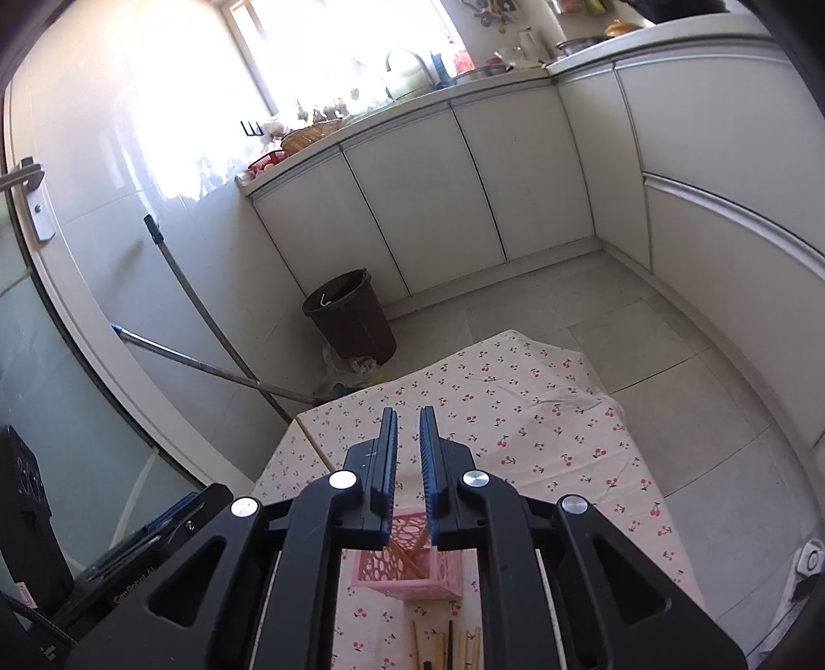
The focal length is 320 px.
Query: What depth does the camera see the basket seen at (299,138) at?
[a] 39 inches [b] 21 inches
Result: a
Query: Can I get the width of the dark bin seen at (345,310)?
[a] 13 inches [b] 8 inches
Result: b
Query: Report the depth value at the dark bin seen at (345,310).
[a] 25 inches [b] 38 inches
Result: b
